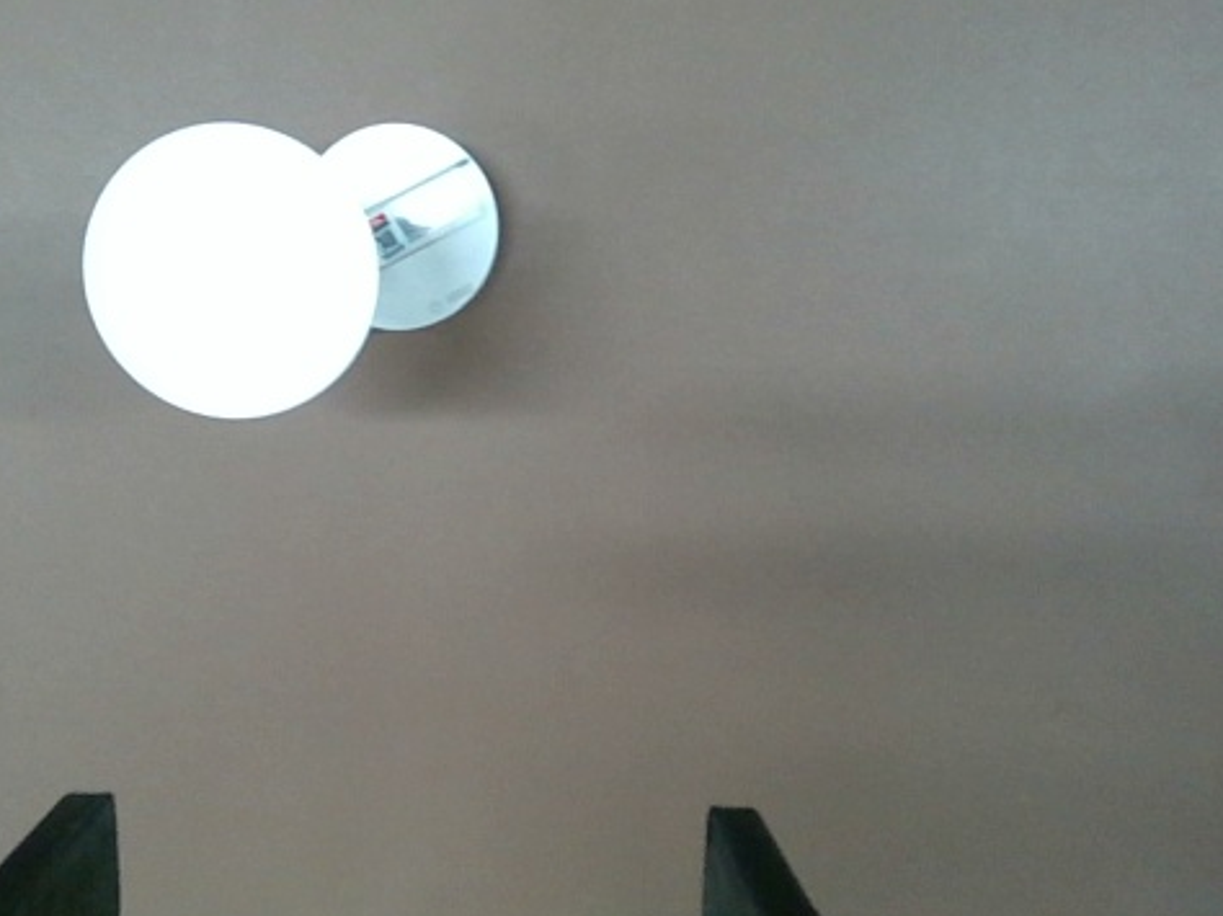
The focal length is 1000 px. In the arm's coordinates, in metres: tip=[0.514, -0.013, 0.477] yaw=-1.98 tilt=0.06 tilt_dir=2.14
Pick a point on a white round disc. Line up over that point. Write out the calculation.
White round disc: pixel (228, 256)
Where the gripper would land: (487, 476)
Error right in the image: about -0.097 m
Error up in the image: about 0.120 m
Image right, in the arm's axes = (cos(yaw), sin(yaw)) = (cos(-1.98), sin(-1.98)) = (-0.398, -0.917)
Image up, in the arm's axes = (-sin(yaw), cos(yaw)) = (0.917, -0.398)
Move = error right * image right + error up * image up = -0.097 * (-0.398, -0.917) + 0.120 * (0.917, -0.398) = (0.149, 0.041) m
Target = tip + move = (0.514, -0.013) + (0.149, 0.041) = (0.663, 0.028) m
Length of the move = sqrt(0.149^2 + 0.041^2) = 0.155 m
Lined up before the move (within 0.02 m)? 0.155 >= 0.02, so no
